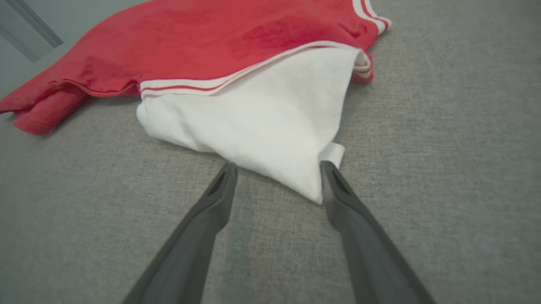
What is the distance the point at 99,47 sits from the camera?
0.612 feet

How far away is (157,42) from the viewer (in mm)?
191

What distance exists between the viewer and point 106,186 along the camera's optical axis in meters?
0.142

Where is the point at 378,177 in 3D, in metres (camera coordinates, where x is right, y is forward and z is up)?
(0.053, 0.101, -0.013)

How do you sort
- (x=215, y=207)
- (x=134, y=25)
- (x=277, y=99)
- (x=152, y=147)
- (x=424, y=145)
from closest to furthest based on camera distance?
(x=215, y=207), (x=424, y=145), (x=277, y=99), (x=152, y=147), (x=134, y=25)

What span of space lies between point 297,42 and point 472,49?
0.374 ft

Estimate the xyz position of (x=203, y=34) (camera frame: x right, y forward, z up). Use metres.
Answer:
(-0.063, 0.194, 0.110)

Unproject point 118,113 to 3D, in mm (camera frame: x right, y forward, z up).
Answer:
(-132, 179, 33)

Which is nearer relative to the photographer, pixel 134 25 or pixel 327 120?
pixel 327 120

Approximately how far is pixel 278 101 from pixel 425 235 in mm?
98

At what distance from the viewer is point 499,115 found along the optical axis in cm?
10.3

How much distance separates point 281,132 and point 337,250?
6.4 cm

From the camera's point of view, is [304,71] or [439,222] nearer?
[439,222]

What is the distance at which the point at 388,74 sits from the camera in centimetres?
13.2

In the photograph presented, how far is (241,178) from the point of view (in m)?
0.118

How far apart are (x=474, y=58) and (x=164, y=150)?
0.686 ft

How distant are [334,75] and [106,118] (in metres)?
0.192

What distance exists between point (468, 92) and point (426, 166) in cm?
5.6

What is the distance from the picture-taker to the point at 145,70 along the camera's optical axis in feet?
0.572

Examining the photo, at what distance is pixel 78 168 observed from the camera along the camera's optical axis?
15.9cm

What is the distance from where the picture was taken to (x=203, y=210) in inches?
3.06

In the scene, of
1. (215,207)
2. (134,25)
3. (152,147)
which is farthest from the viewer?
(134,25)

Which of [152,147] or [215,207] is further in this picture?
[152,147]
